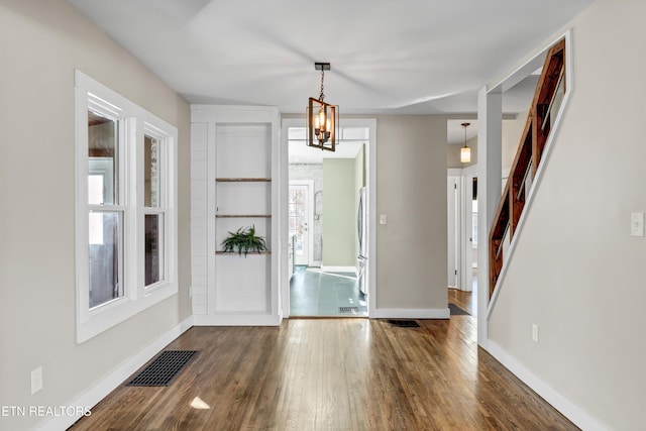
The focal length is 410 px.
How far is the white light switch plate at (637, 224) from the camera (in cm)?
208.2
